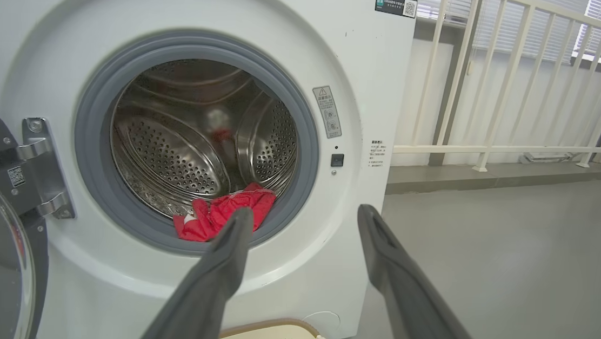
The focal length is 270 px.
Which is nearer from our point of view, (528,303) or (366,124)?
(366,124)

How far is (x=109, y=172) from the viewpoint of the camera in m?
0.393

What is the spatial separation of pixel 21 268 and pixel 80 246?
0.190 m

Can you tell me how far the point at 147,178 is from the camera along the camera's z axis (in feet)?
2.430

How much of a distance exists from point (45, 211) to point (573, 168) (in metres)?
2.973

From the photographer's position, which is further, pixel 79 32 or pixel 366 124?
pixel 366 124

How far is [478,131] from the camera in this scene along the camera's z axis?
1777mm

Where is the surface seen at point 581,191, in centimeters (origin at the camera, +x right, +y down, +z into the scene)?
(199.6, 14.8, 169.5)

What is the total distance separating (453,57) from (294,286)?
1735 millimetres

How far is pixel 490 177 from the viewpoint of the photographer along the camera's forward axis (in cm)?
167.1

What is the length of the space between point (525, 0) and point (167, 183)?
2.030m

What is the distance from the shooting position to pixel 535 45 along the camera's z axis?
1612mm

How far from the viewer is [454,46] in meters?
1.597

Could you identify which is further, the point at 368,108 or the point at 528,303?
the point at 528,303

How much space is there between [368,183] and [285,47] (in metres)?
0.254

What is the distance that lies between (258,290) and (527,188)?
2.043 meters

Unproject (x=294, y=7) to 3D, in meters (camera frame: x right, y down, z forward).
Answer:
(-0.007, -0.205, 0.347)

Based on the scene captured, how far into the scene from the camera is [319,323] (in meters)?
0.558

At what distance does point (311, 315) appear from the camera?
0.543 metres

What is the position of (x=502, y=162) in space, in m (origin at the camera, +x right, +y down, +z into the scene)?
(1.558, -0.054, 1.938)

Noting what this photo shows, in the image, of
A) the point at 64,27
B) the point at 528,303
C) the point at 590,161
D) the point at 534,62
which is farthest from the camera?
the point at 590,161

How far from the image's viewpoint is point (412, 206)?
1379 millimetres

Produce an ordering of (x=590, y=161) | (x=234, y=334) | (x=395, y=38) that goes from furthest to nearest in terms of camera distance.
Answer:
(x=590, y=161) → (x=234, y=334) → (x=395, y=38)
